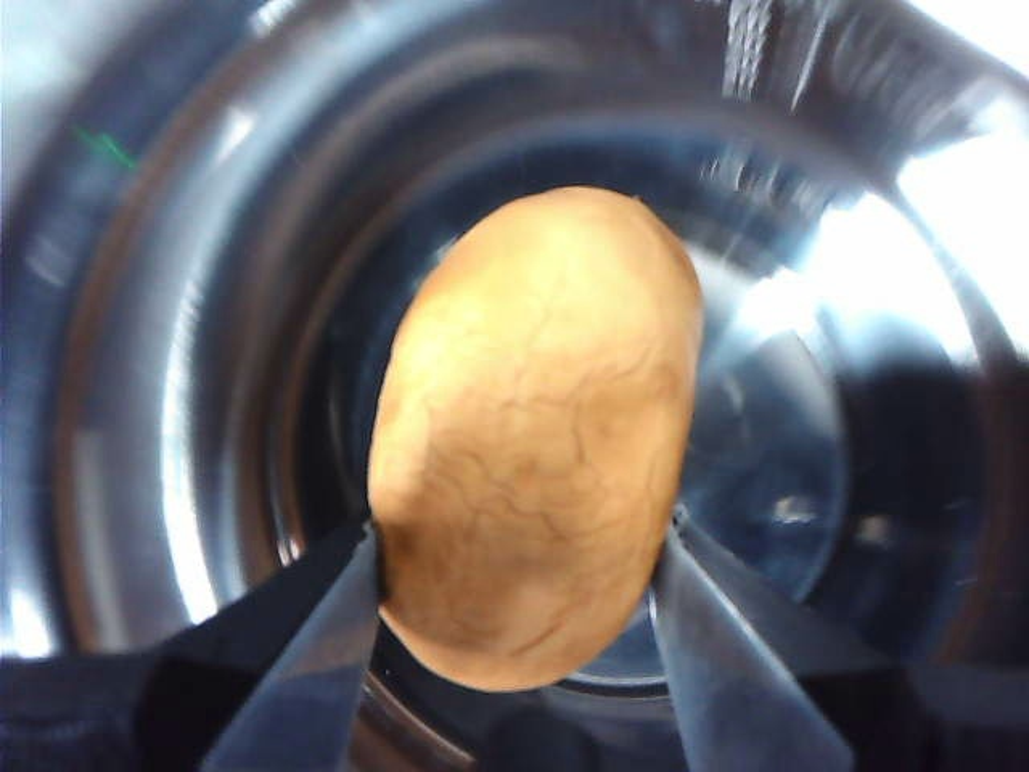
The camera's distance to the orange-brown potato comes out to 108 mm.
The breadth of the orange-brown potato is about 50 mm.
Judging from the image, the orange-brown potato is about 83 mm long.
